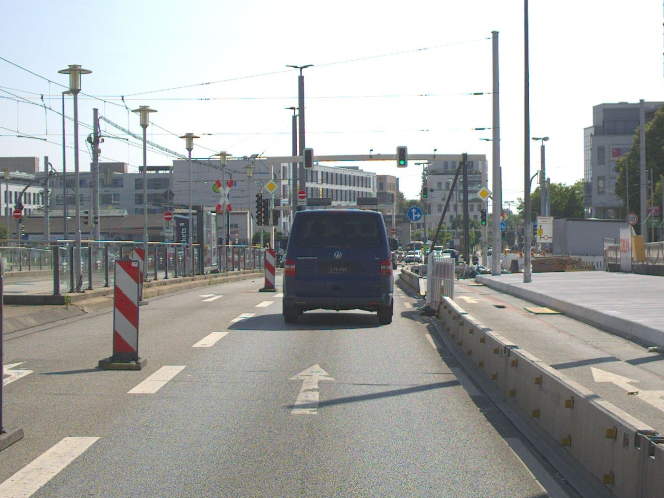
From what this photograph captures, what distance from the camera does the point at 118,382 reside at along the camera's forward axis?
50.6 ft

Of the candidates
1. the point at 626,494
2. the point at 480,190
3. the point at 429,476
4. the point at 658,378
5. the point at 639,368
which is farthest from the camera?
the point at 480,190

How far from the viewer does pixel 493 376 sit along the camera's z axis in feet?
52.0

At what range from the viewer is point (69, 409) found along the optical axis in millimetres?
12915

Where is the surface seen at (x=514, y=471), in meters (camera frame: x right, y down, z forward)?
(1.19, 1.44, 9.90)

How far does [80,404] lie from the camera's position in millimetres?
13406

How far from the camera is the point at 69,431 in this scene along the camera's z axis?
11.5 meters

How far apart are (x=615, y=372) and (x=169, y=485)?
885cm

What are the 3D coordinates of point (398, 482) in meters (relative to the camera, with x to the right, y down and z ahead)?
(0.41, 1.42, 9.32)

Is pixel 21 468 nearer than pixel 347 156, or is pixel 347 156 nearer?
pixel 21 468

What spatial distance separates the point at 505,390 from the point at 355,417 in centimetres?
221

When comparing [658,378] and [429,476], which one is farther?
[658,378]

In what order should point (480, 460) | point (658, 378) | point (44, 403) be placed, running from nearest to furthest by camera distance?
point (480, 460), point (44, 403), point (658, 378)

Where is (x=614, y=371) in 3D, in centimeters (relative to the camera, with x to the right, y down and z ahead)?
(317, 137, 1699)

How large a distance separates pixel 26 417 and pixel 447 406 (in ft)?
12.1

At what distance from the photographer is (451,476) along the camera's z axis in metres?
9.58

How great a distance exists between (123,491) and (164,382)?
641 cm

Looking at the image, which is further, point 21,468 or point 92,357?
point 92,357

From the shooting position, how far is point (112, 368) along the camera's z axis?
55.5 feet

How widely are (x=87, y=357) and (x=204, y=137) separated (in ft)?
100

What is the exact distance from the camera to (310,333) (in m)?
22.9

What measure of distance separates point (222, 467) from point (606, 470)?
8.59 ft

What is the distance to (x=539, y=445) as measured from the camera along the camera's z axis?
435 inches
